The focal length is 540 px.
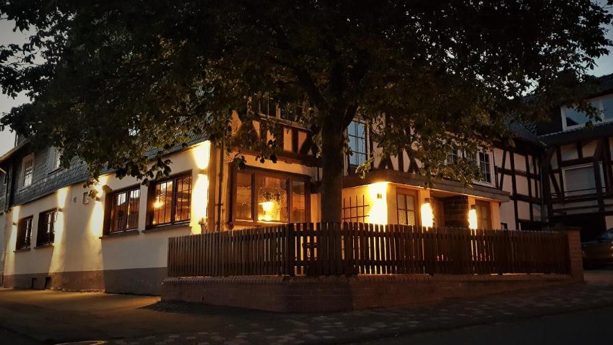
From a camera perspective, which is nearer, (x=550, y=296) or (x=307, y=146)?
(x=550, y=296)

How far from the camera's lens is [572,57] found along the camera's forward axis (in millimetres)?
9354

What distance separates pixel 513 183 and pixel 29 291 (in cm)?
1984

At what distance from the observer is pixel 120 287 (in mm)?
15038

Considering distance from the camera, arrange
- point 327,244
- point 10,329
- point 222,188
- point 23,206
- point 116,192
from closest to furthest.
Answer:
point 10,329 → point 327,244 → point 222,188 → point 116,192 → point 23,206

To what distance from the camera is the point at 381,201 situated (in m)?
14.6

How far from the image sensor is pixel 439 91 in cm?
933

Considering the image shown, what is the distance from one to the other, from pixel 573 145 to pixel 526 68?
67.0 feet

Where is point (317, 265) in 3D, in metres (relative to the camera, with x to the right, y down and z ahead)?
(0.19, 1.61, 9.38)

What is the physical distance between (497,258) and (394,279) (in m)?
3.39

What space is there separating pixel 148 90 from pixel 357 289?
15.9 feet

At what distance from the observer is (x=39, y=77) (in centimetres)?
912

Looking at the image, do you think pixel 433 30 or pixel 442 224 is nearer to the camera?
pixel 433 30

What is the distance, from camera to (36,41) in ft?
30.0

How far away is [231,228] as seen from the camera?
41.4ft

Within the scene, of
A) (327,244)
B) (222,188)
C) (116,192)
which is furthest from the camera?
(116,192)

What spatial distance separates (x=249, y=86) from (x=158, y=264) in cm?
625

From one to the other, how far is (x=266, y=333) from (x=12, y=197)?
22.1 m

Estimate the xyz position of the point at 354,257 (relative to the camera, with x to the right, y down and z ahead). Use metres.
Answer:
(0.85, 1.51, 9.62)

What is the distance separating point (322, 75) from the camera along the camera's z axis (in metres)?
11.2

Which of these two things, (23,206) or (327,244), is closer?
(327,244)

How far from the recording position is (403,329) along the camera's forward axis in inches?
272

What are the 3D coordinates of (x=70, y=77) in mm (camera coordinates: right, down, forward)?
(-3589, -1438, 8316)
